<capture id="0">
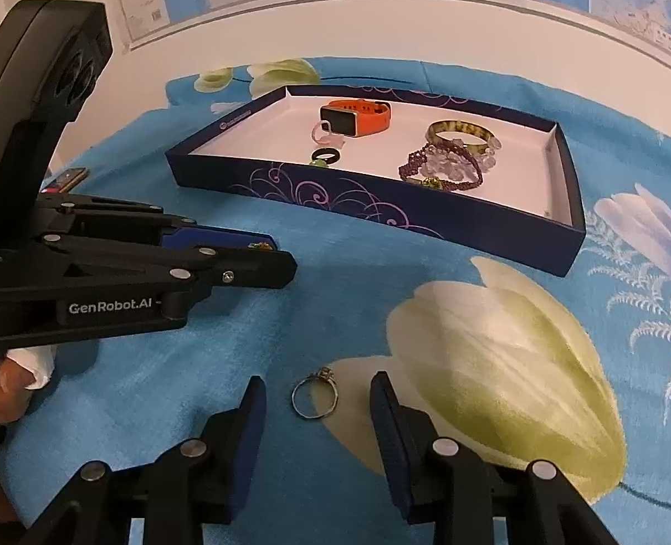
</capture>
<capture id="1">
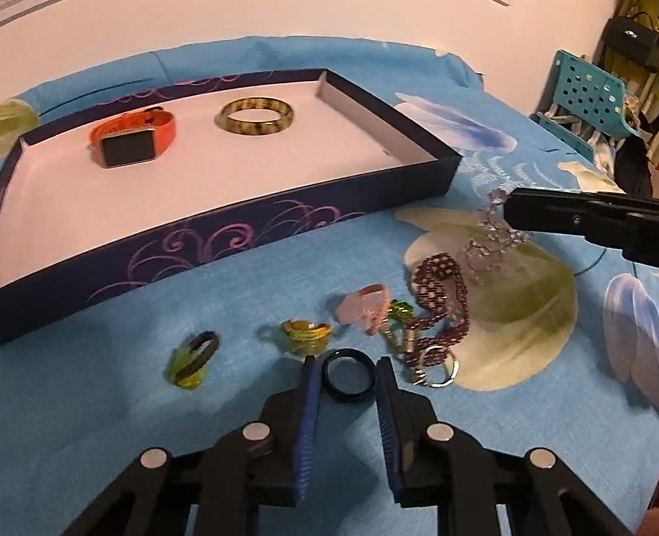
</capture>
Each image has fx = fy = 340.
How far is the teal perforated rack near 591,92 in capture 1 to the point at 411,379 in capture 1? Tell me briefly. roughly 0.983 m
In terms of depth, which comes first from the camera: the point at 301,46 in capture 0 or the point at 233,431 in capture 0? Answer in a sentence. The closer one is the point at 233,431 in capture 0.
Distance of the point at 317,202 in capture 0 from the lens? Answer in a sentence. The camera is 0.208 m from the point at 317,202 in capture 0.
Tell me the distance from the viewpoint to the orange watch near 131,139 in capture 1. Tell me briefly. About 0.189 m.
